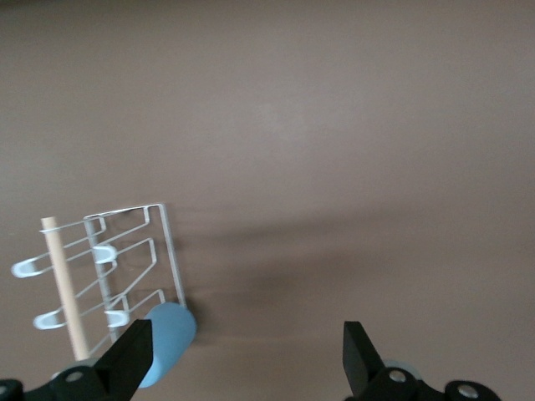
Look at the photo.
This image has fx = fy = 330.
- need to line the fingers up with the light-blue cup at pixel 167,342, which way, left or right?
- left
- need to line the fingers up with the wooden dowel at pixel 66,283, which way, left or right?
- left
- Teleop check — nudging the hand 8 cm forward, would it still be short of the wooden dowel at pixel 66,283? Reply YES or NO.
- YES
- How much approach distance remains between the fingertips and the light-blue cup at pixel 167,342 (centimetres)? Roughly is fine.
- 26 cm
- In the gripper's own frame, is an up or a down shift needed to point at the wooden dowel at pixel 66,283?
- down
